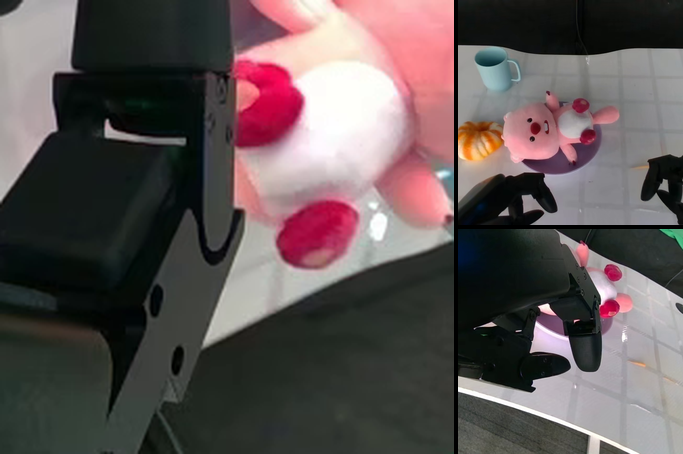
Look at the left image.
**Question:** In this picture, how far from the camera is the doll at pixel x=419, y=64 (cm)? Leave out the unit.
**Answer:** 32.9

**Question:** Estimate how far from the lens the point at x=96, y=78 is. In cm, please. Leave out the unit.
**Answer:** 13.4

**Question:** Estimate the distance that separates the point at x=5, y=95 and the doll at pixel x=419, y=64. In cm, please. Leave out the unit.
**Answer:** 16.8

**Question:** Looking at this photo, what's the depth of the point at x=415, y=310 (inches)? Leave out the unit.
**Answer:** 41.3

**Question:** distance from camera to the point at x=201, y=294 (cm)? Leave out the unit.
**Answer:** 13.2

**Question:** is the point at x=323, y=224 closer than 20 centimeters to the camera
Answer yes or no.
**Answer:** No.

